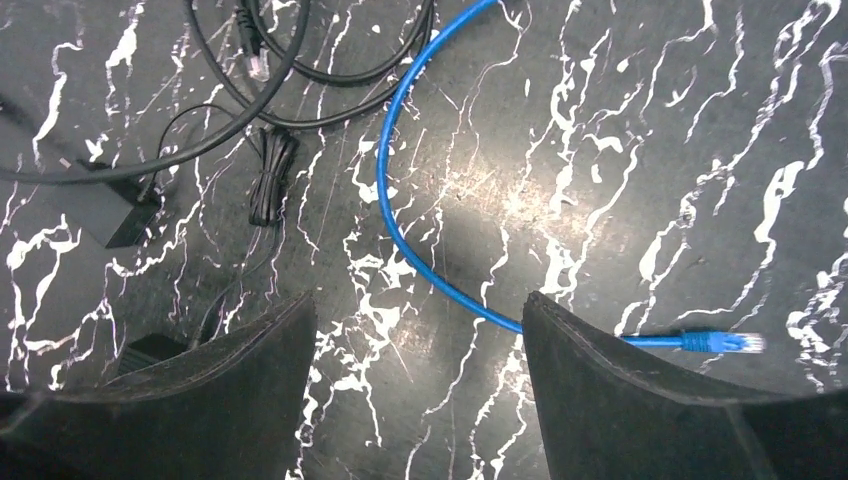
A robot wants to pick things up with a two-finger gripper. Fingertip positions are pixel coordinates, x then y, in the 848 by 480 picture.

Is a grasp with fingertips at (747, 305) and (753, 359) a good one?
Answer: No

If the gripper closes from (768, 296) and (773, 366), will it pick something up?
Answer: No

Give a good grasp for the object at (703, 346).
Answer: [[698, 366], [700, 312]]

